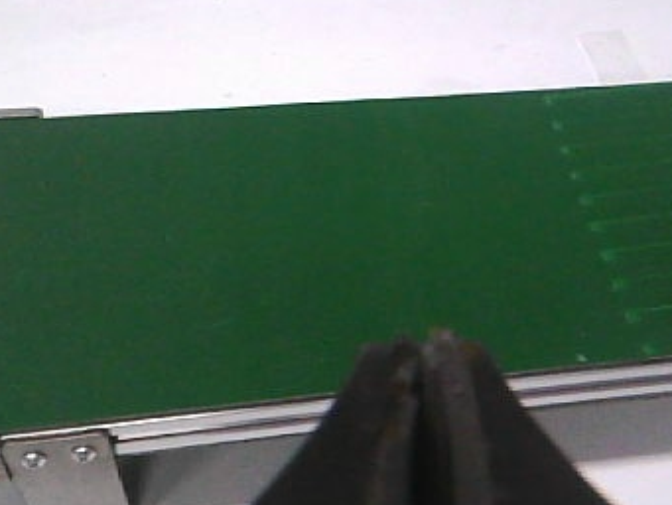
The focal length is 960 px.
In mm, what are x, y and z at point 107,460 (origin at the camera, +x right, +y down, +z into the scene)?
(-76, 69, 339)

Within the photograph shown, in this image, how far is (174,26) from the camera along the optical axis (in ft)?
1.864

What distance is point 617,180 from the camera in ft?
1.308

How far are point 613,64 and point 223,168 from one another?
0.269m

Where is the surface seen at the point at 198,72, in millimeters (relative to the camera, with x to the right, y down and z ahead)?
(-77, -101, 544)

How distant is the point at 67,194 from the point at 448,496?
32.6 cm

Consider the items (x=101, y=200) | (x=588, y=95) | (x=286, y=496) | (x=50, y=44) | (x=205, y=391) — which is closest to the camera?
(x=286, y=496)

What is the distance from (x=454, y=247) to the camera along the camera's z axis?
37.6 cm

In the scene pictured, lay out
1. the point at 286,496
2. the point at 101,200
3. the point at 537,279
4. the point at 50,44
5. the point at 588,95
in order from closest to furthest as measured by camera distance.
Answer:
1. the point at 286,496
2. the point at 537,279
3. the point at 101,200
4. the point at 588,95
5. the point at 50,44

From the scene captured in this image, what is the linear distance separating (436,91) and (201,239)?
209 mm

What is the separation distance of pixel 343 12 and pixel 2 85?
0.644 ft

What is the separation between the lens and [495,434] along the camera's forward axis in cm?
9.3

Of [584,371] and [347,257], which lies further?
[347,257]

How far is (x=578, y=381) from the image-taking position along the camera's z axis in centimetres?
34.3

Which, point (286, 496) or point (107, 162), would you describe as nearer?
point (286, 496)

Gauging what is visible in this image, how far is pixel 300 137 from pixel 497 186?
8.7 cm

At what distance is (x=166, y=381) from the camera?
338 millimetres

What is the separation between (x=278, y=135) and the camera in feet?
1.361

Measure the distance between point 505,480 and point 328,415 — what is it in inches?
0.82

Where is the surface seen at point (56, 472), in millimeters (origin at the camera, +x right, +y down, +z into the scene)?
(-93, 73, 340)

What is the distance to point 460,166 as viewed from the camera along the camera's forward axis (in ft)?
1.325

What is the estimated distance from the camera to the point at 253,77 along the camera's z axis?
54.1 cm

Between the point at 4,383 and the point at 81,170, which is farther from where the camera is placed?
the point at 81,170
